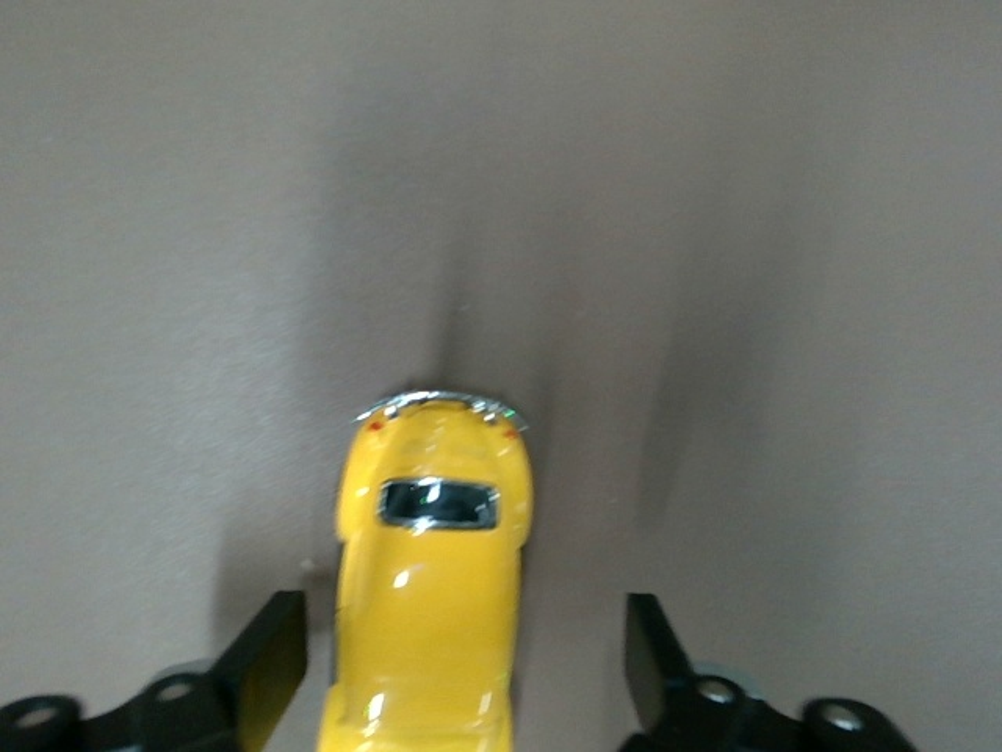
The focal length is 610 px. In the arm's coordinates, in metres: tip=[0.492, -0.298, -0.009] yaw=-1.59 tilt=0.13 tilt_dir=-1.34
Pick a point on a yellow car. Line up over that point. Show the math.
Yellow car: at (426, 602)
Going straight down, the gripper lands at: (467, 612)
Error right in the image: about -0.010 m
Error up in the image: about 0.020 m
Image right, in the arm's axes = (cos(yaw), sin(yaw)) = (cos(-1.59), sin(-1.59)) = (-0.019, -1.000)
Image up, in the arm's axes = (-sin(yaw), cos(yaw)) = (1.000, -0.019)
Move = error right * image right + error up * image up = -0.010 * (-0.019, -1.000) + 0.020 * (1.000, -0.019) = (0.020, 0.010) m
Goal = tip + move = (0.492, -0.298) + (0.020, 0.010) = (0.512, -0.288) m
Length of the move = sqrt(0.020^2 + 0.010^2) = 0.022 m
Lined up before moving (within 0.02 m)? 0.022 >= 0.02, so no
